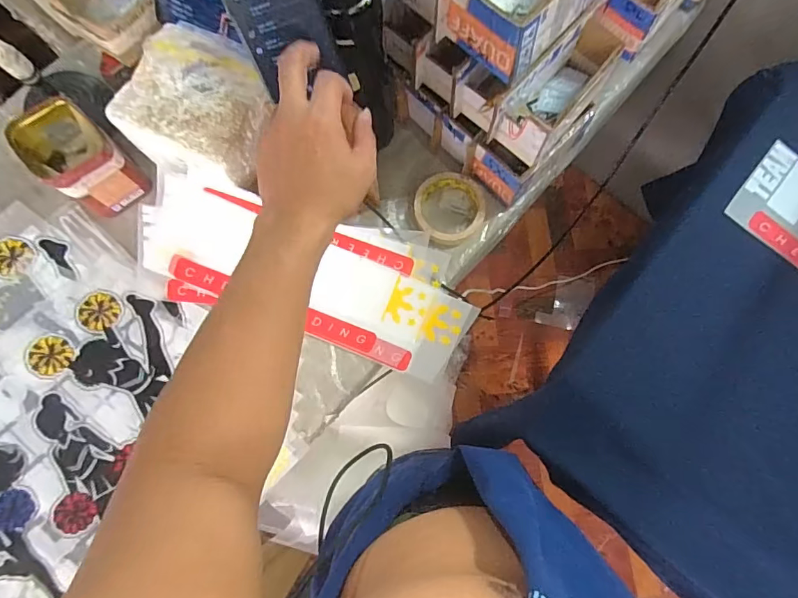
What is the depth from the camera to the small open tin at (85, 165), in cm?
55.7
